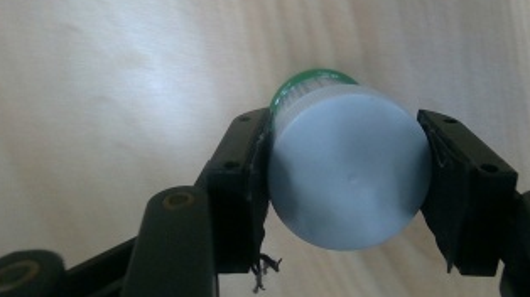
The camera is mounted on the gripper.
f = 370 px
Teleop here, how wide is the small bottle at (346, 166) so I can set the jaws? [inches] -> roughly 1.5in
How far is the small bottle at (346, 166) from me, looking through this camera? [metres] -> It's 0.087m away.
